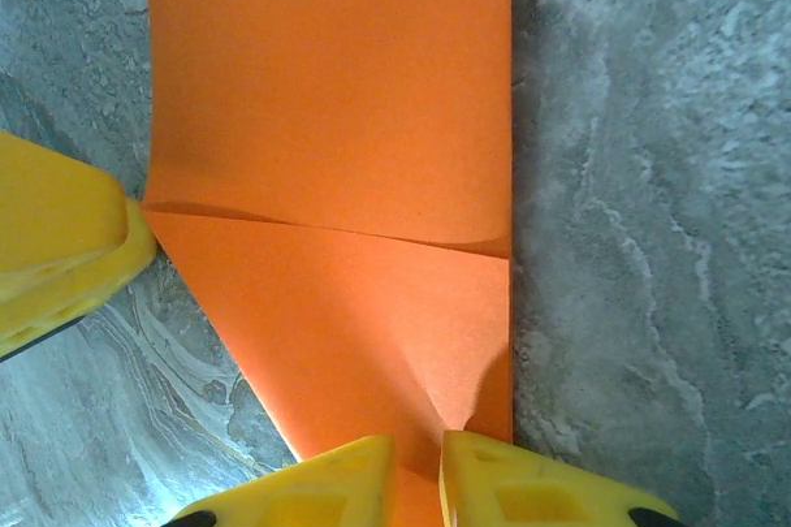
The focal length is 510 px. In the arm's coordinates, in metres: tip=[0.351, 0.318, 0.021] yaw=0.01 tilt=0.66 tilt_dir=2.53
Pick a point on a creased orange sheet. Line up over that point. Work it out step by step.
Creased orange sheet: at (328, 202)
Going straight down, the gripper lands at: (430, 452)
Error right in the image ≈ -0.022 m
Error up in the image ≈ 0.048 m
Image right, in the arm's axes = (cos(yaw), sin(yaw)) = (cos(0.01), sin(0.01)) = (1.000, 0.010)
Image up, in the arm's axes = (-sin(yaw), cos(yaw)) = (-0.010, 1.000)
Move = error right · image right + error up · image up = -0.022 · (1.000, 0.010) + 0.048 · (-0.010, 1.000) = (-0.022, 0.048) m
Target = tip + move = (0.351, 0.318) + (-0.022, 0.048) = (0.329, 0.366) m
Distance to move = √((-0.022)² + 0.048²) = 0.053 m
Already lined up (within 0.02 m)? 0.053 ≥ 0.02, so no
